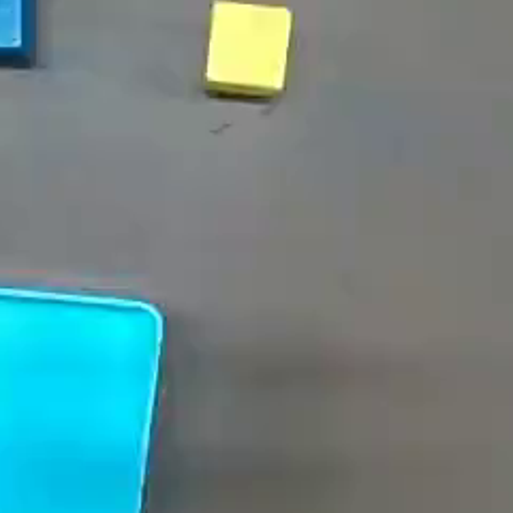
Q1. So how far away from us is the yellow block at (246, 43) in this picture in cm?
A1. 51.3

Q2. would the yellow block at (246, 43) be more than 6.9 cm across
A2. No

